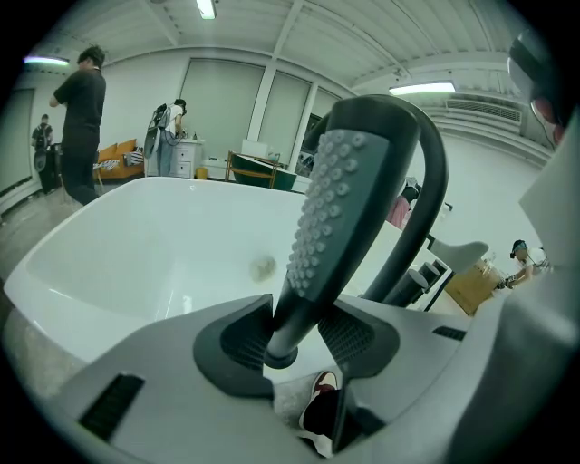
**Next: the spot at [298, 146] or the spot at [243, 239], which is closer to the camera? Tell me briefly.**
The spot at [243, 239] is nearer the lens.

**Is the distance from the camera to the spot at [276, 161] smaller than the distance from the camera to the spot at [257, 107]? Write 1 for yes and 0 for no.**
1

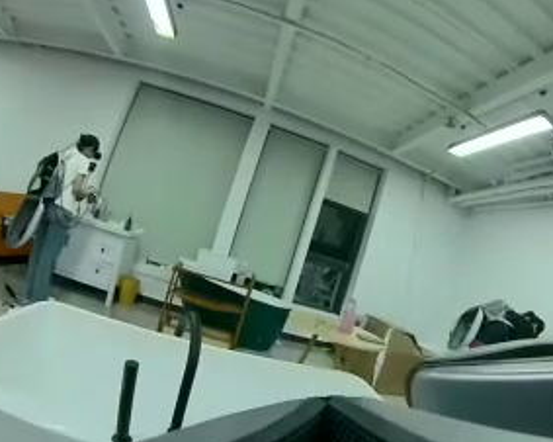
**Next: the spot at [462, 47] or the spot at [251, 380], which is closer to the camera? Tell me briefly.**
The spot at [251, 380] is nearer the lens.

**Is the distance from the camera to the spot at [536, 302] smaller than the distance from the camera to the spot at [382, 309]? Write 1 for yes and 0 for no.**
1

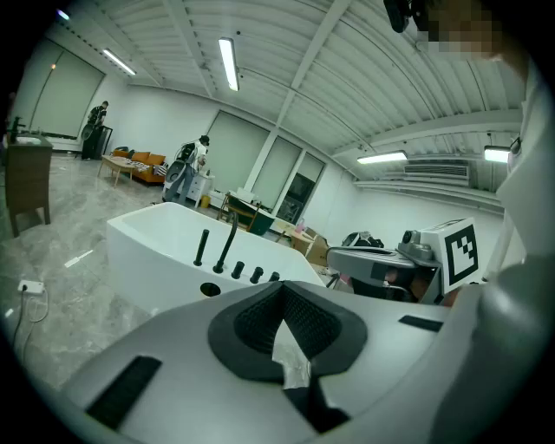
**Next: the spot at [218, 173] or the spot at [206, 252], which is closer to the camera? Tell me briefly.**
The spot at [206, 252] is nearer the lens.

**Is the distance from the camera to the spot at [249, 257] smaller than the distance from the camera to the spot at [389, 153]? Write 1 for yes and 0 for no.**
1

